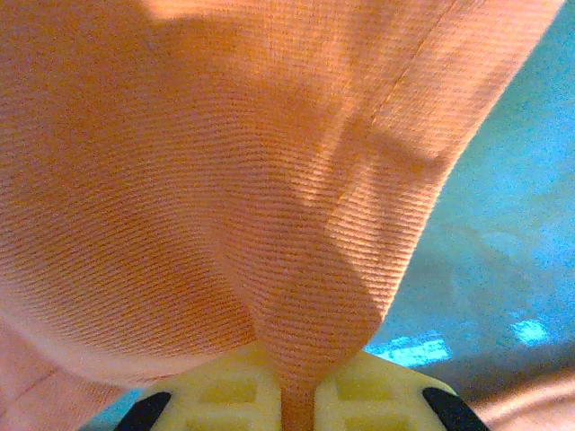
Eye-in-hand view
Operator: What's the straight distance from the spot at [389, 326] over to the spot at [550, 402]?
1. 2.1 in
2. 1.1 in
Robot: 1. 2.1 in
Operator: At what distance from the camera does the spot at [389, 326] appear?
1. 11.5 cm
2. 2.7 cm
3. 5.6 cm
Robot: 1. 11.5 cm
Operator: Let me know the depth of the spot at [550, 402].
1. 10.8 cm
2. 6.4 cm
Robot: 1. 10.8 cm
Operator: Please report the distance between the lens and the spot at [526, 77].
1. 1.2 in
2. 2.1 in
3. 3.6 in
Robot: 3. 3.6 in
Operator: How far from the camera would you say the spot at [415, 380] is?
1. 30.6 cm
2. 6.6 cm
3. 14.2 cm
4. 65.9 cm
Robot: 2. 6.6 cm
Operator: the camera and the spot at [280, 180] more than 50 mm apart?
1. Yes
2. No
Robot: 1. Yes
